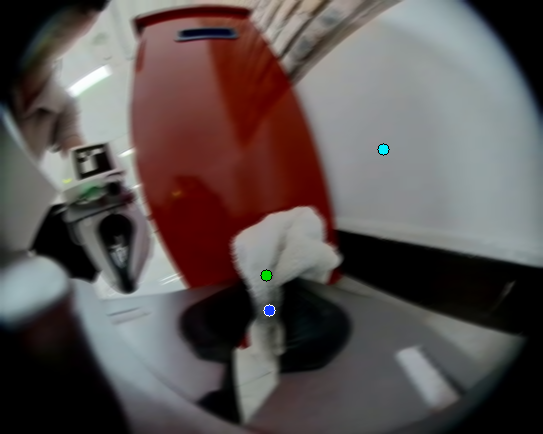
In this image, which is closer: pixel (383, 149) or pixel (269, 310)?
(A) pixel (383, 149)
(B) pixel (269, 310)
B

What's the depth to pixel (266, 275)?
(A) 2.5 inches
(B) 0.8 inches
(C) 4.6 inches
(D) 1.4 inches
A

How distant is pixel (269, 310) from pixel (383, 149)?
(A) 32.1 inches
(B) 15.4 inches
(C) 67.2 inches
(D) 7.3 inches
D

